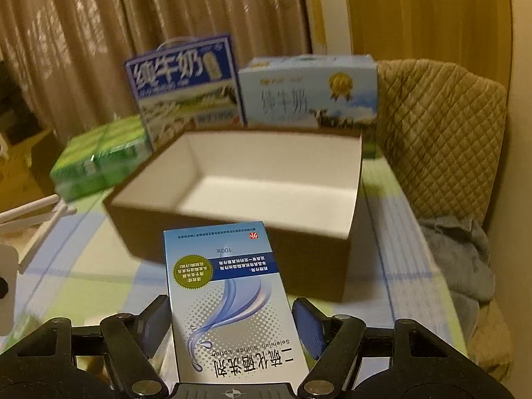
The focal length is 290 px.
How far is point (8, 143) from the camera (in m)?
1.14
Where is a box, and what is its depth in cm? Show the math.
Location: (234, 330)
Edges: (172, 316), (288, 304)
Size in pixels = √((288 − 172)² + (316 − 304)²) = 117 px
True size ≈ 5.7 cm
Distance from the camera = focal length × true size ÷ size in pixels = 290 × 5.7 ÷ 117 = 14.1 cm
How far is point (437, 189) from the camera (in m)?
0.62
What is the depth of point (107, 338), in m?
0.08
